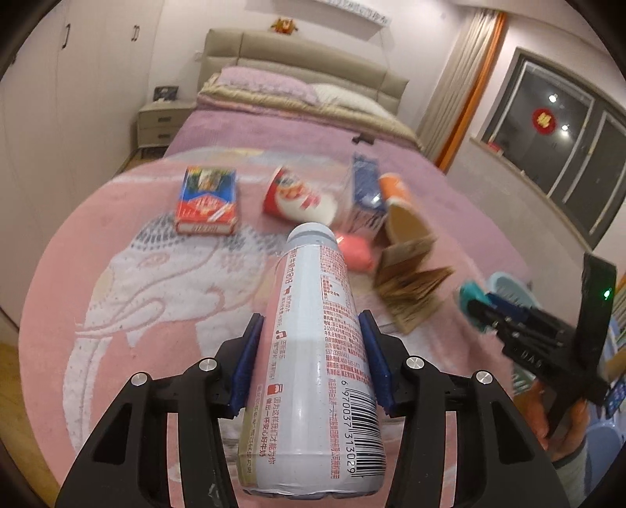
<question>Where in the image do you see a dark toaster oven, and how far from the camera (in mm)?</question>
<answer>I can't find the dark toaster oven in this picture.</answer>
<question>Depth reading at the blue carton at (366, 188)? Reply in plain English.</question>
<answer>Looks like 245 mm.</answer>
